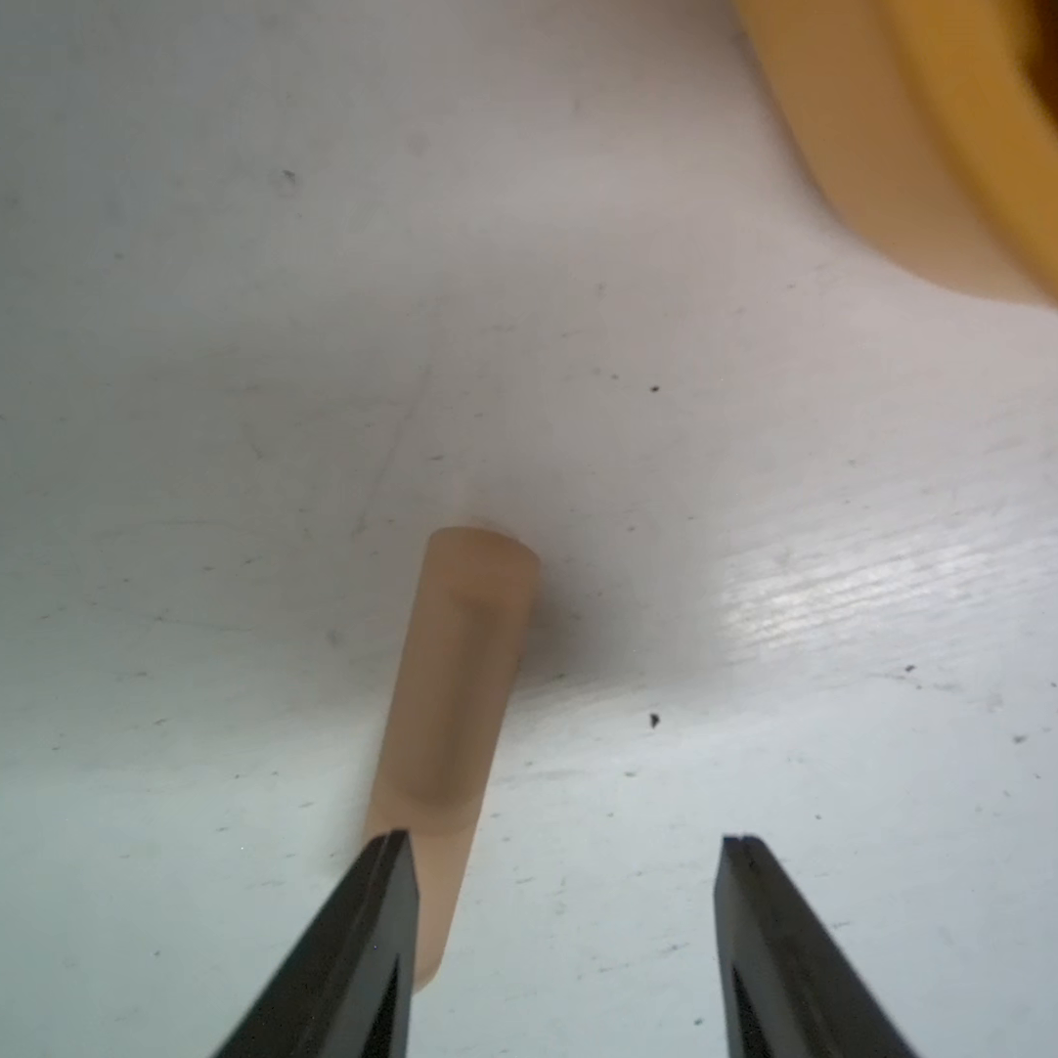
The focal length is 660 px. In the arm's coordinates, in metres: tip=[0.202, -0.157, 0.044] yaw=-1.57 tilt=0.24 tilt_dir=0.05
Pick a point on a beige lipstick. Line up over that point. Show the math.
Beige lipstick: pixel (460, 694)
Going straight down, the gripper lands at: (590, 725)
Error right in the picture: about -0.024 m
Error up in the picture: about 0.010 m
Picture right, in the arm's axes = (cos(yaw), sin(yaw)) = (cos(-1.57), sin(-1.57)) = (0.001, -1.000)
Picture up, in the arm's axes = (-sin(yaw), cos(yaw)) = (1.000, 0.001)
Move = error right * picture right + error up * picture up = -0.024 * (0.001, -1.000) + 0.010 * (1.000, 0.001) = (0.010, 0.024) m
Goal = tip + move = (0.202, -0.157) + (0.010, 0.024) = (0.212, -0.133) m
Distance to move = sqrt(0.010^2 + 0.024^2) = 0.026 m
Lined up before the move (within 0.02 m)? 0.026 >= 0.02, so no
